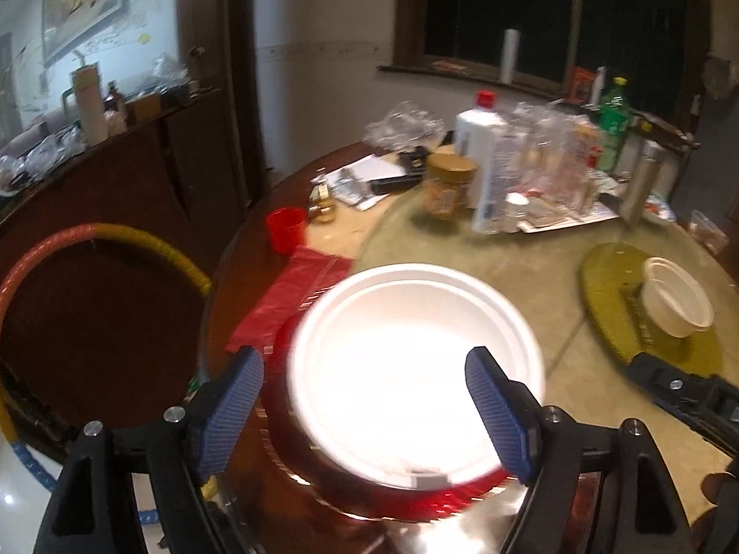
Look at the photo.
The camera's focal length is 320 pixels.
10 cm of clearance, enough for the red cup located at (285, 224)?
Yep.
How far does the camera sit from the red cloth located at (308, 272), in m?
0.379 m.
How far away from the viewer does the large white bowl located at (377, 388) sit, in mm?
195 mm.
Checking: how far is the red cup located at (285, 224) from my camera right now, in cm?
43.2 cm.
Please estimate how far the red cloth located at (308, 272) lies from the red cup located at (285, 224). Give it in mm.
95 mm.
